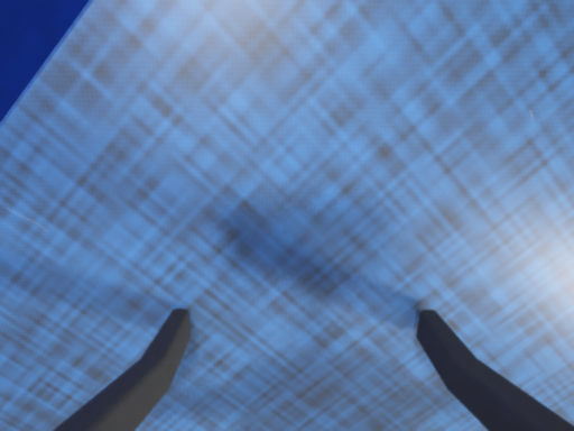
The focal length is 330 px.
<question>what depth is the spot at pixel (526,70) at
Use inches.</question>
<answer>4.2</answer>
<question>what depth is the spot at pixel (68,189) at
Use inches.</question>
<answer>4.5</answer>
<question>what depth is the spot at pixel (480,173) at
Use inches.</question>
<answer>4.7</answer>
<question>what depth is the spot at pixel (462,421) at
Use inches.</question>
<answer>6.2</answer>
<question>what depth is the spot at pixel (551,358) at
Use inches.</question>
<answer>5.8</answer>
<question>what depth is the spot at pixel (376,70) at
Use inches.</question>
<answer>4.2</answer>
